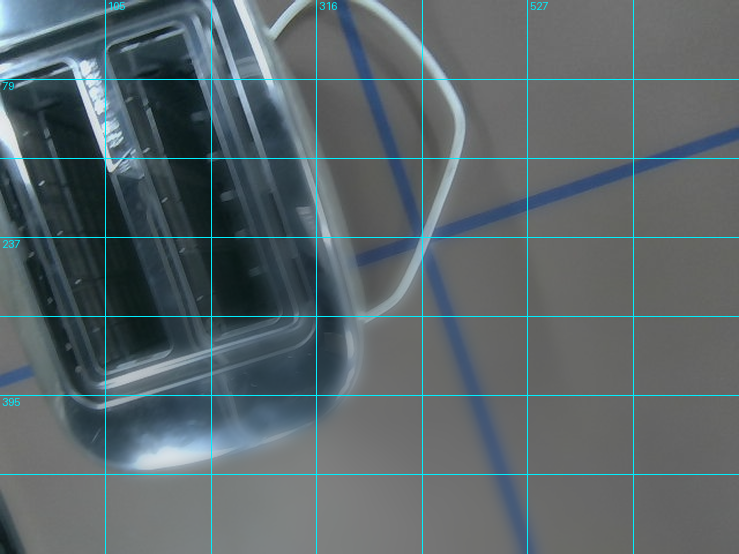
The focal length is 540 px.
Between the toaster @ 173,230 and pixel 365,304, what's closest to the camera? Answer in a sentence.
Weighing the toaster @ 173,230 against pixel 365,304 for camera distance, the nearer is the toaster @ 173,230.
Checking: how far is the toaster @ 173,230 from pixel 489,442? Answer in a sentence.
The toaster @ 173,230 and pixel 489,442 are 305 mm apart.
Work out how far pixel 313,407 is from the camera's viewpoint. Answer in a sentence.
The camera sees pixel 313,407 at a depth of 245 mm.
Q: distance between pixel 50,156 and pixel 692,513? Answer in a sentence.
The 3D distance between pixel 50,156 and pixel 692,513 comes to 519 mm.
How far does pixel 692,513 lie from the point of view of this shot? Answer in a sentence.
The camera is separated from pixel 692,513 by 434 mm.
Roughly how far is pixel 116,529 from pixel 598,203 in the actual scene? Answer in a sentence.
Between pixel 116,529 and pixel 598,203, the distance is 472 mm.
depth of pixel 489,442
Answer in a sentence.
Along the camera's viewing axis, pixel 489,442 is 432 mm out.
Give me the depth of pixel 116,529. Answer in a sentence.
Pixel 116,529 has a depth from the camera of 444 mm.
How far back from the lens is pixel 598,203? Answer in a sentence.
Measured from the camera, pixel 598,203 is 417 mm away.
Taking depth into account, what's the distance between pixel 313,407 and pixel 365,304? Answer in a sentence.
From pixel 313,407 to pixel 365,304 it is 186 mm.
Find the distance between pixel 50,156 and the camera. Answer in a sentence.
In this image, the depth of pixel 50,156 is roughly 266 mm.
